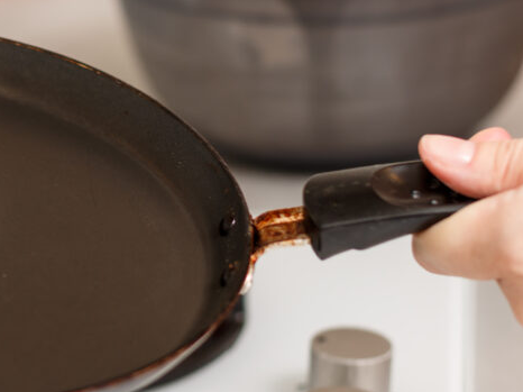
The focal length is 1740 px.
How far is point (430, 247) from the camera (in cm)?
65.5
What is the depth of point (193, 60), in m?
0.90
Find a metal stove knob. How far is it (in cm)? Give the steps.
Pixel: (350, 361)
Edges: (310, 354), (388, 365)
Size in pixels = √((388 − 310)² + (365 − 354)²) = 79 px
Real size ≈ 3.4 cm
Distance = focal length × real size ÷ size in pixels = 1740 × 3.4 ÷ 79 = 74.9 cm
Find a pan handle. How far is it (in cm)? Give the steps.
Pixel: (359, 208)
Edges: (256, 230), (469, 199)
Size in pixels = √((469 − 256)² + (230 − 199)²) = 215 px
Real size ≈ 8.0 cm
Distance = focal length × real size ÷ size in pixels = 1740 × 8.0 ÷ 215 = 64.7 cm
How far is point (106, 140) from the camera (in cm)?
77.7
